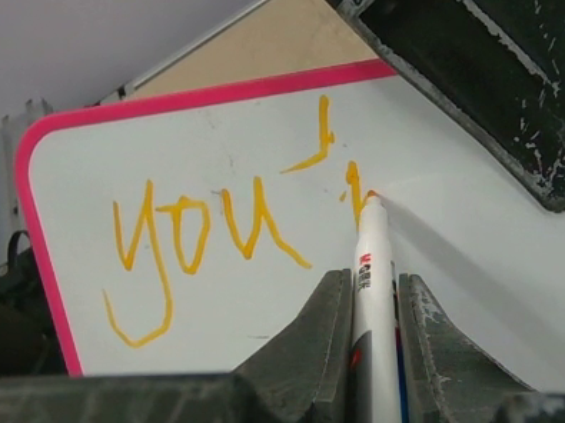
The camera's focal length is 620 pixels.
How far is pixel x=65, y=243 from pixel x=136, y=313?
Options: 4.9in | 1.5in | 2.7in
1.5in

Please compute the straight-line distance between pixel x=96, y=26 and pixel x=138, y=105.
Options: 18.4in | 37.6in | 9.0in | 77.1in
18.4in

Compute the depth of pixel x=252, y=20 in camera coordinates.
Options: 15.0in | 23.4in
23.4in

